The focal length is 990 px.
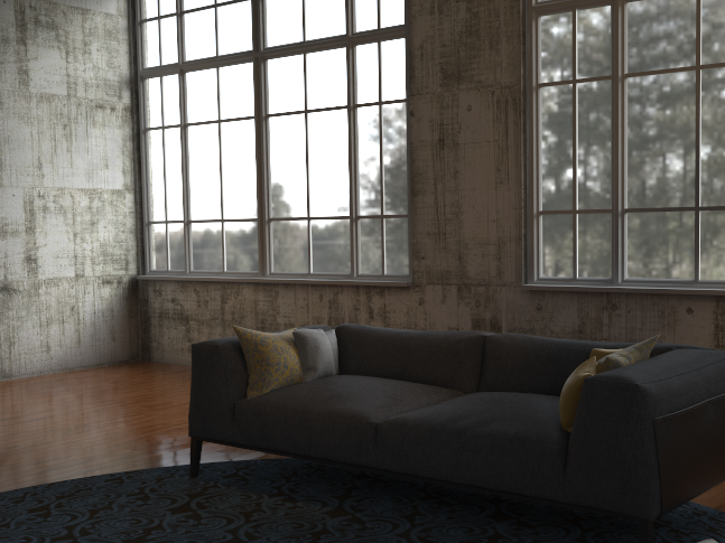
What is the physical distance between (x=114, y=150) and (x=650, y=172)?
6106mm

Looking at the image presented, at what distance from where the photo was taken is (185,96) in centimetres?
1082

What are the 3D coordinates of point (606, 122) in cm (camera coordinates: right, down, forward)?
(192, -117, 776)

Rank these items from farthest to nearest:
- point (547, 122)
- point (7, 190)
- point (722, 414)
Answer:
point (7, 190) → point (547, 122) → point (722, 414)

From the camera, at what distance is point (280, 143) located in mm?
9973

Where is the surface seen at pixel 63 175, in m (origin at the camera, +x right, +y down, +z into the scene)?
(-3.14, -1.01, 10.61)

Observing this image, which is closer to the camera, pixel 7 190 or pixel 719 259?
pixel 719 259

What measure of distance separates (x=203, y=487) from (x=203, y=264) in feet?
17.5

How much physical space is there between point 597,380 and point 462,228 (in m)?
4.51

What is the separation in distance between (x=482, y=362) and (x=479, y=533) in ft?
4.06

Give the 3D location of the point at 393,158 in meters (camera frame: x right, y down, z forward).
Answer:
(0.29, -1.03, 9.09)

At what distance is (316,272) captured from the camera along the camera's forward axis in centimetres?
976

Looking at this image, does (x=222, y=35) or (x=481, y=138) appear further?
(x=222, y=35)

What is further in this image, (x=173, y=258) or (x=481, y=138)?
(x=173, y=258)

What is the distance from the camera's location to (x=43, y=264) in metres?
10.4

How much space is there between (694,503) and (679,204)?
2963 millimetres

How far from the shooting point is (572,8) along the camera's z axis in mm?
7897

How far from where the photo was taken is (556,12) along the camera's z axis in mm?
7995

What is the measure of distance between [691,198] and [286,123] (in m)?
4.21

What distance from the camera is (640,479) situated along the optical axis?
4.02 metres

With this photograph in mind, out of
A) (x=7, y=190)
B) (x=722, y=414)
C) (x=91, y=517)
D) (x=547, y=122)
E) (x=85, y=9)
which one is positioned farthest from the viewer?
(x=85, y=9)

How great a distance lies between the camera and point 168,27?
10938 mm

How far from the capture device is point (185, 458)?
6444 millimetres
